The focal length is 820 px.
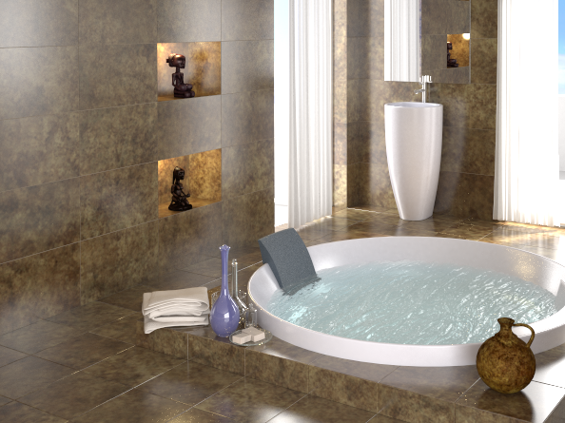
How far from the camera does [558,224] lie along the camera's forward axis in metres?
6.13

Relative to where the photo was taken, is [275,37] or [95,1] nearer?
[95,1]

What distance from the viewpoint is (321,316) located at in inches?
169

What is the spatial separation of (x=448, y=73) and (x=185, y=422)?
3.86m

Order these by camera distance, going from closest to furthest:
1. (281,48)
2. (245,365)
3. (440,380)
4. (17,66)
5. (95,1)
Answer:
1. (440,380)
2. (245,365)
3. (17,66)
4. (95,1)
5. (281,48)

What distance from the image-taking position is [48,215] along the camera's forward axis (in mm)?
4526

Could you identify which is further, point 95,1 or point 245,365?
point 95,1

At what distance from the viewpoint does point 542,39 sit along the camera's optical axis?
5866 millimetres

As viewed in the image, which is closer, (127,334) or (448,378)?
(448,378)

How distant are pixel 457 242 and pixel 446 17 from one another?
2.08 metres

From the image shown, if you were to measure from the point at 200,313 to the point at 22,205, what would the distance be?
3.59 ft

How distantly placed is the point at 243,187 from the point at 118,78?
139cm

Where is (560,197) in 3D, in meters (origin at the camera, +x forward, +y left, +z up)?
(7.35, -2.50, 0.11)

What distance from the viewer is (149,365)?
400 centimetres

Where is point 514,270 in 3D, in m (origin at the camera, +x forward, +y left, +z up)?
(4.86, -1.35, -0.34)

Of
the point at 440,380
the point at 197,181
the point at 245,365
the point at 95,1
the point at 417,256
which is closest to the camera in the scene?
the point at 440,380

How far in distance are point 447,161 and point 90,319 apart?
10.4 ft

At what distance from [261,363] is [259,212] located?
231cm

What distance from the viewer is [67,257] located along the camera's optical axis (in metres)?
4.68

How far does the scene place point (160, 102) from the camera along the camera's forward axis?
5.05 m

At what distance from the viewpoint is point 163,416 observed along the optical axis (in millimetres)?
3518

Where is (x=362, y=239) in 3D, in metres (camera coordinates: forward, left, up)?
(5.22, -0.50, -0.16)

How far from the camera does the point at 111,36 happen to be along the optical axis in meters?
4.66
